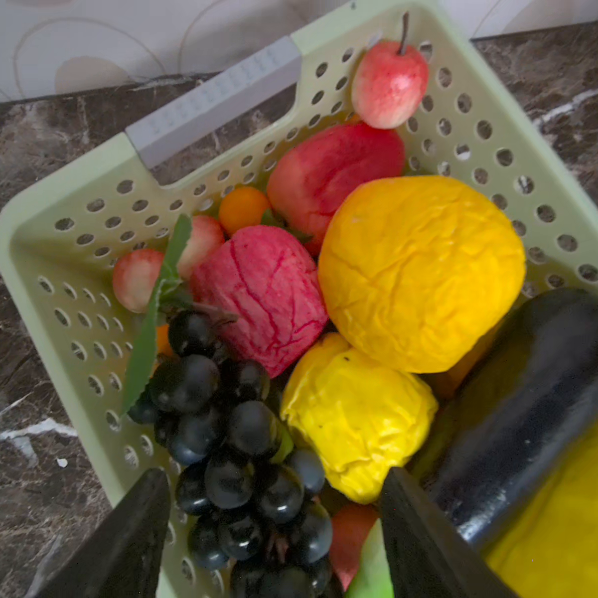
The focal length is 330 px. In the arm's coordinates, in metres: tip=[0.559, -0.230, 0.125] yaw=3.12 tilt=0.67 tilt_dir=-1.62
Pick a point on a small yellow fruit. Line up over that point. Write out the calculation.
Small yellow fruit: pixel (358, 419)
Going straight down, the gripper lands at: (268, 465)
Gap right in the picture ≈ 0.038 m
Gap up in the picture ≈ 0.013 m
Picture right, in the arm's axes = (cos(yaw), sin(yaw)) = (cos(3.12), sin(3.12)) = (-1.000, 0.022)
Picture up, in the arm's axes = (-sin(yaw), cos(yaw)) = (-0.022, -1.000)
Move = gap right × picture right + gap up × picture up = 0.038 × (-1.000, 0.022) + 0.013 × (-0.022, -1.000) = (-0.038, -0.012) m
Target = tip + move = (0.559, -0.230) + (-0.038, -0.012) = (0.521, -0.242) m
Distance to move = √((-0.038)² + (-0.012)²) = 0.040 m
Lined up before the move (within 0.02 m)? 0.040 ≥ 0.02, so no
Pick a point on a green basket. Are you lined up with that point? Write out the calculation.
Green basket: pixel (88, 269)
Going straight down, the gripper lands at: (268, 465)
Gap right in the picture ≈ -0.094 m
Gap up in the picture ≈ 0.082 m
Picture right, in the arm's axes = (cos(yaw), sin(yaw)) = (cos(3.12), sin(3.12)) = (-1.000, 0.022)
Picture up, in the arm's axes = (-sin(yaw), cos(yaw)) = (-0.022, -1.000)
Move = gap right × picture right + gap up × picture up = -0.094 × (-1.000, 0.022) + 0.082 × (-0.022, -1.000) = (0.092, -0.084) m
Target = tip + move = (0.559, -0.230) + (0.092, -0.084) = (0.651, -0.314) m
Distance to move = √(0.092² + (-0.084)²) = 0.125 m
Lined up (within 0.02 m)? 0.125 ≥ 0.02, so no
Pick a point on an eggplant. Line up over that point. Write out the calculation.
Eggplant: pixel (534, 404)
Going straight down, the gripper lands at: (268, 465)
Gap right in the picture ≈ 0.099 m
Gap up in the picture ≈ 0.019 m
Picture right, in the arm's axes = (cos(yaw), sin(yaw)) = (cos(3.12), sin(3.12)) = (-1.000, 0.022)
Picture up, in the arm's axes = (-sin(yaw), cos(yaw)) = (-0.022, -1.000)
Move = gap right × picture right + gap up × picture up = 0.099 × (-1.000, 0.022) + 0.019 × (-0.022, -1.000) = (-0.099, -0.017) m
Target = tip + move = (0.559, -0.230) + (-0.099, -0.017) = (0.460, -0.247) m
Distance to move = √((-0.099)² + (-0.017)²) = 0.100 m
Lined up before the move (within 0.02 m)? 0.100 ≥ 0.02, so no
